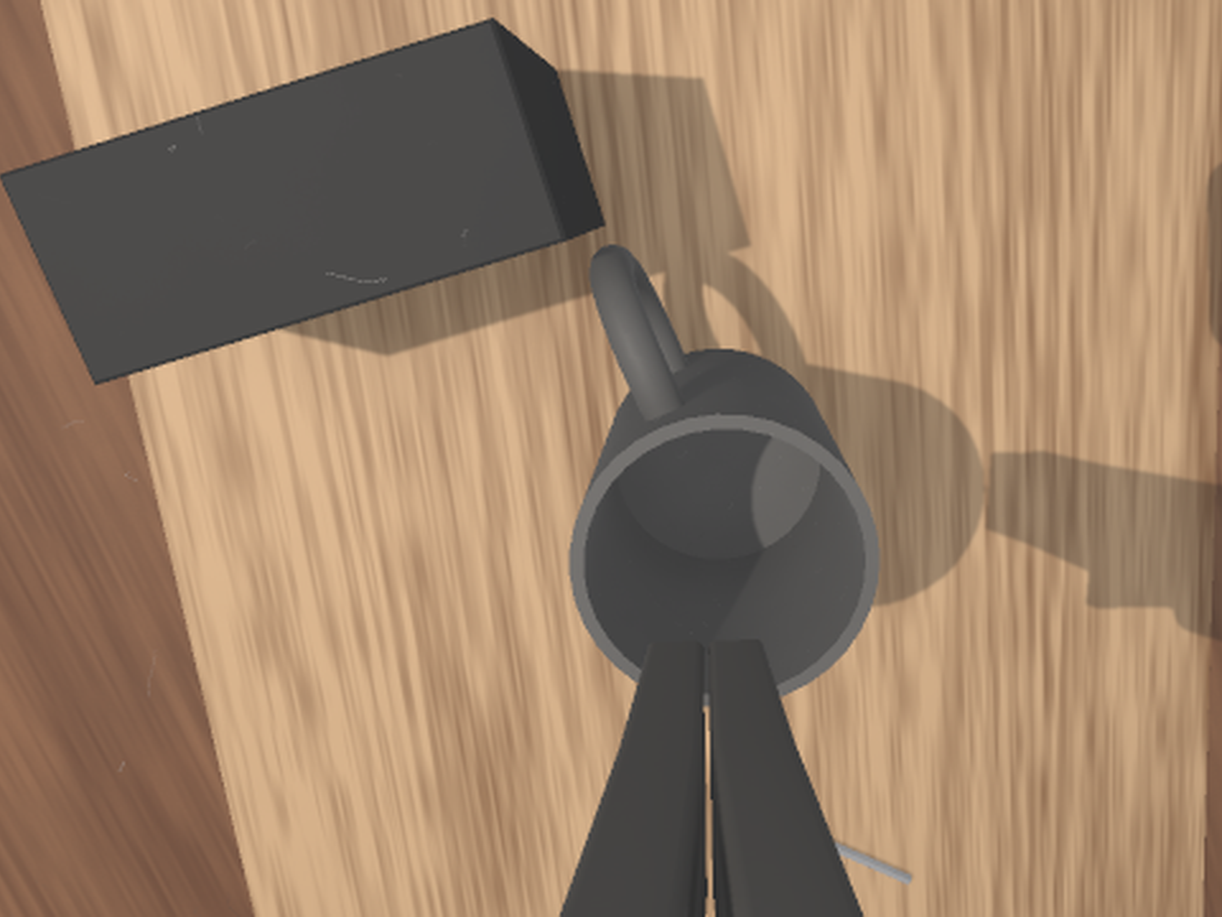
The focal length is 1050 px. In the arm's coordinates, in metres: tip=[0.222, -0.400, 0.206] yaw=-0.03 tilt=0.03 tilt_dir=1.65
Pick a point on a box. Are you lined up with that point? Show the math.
Box: at (306, 199)
Spot straight below the gripper: (703, 421)
Offset right in the image ≈ -0.076 m
Offset up in the image ≈ 0.063 m
Image right, in the arm's axes = (cos(yaw), sin(yaw)) = (cos(-0.03), sin(-0.03)) = (1.000, -0.030)
Image up, in the arm's axes = (-sin(yaw), cos(yaw)) = (0.030, 1.000)
Move = offset right * image right + offset up * image up = -0.076 * (1.000, -0.030) + 0.063 * (0.030, 1.000) = (-0.074, 0.065) m
New position = tip + move = (0.222, -0.400) + (-0.074, 0.065) = (0.148, -0.335) m
Length of the move = sqrt((-0.074)^2 + 0.065^2) = 0.098 m
Lined up (within 0.02 m)? 0.098 >= 0.02, so no
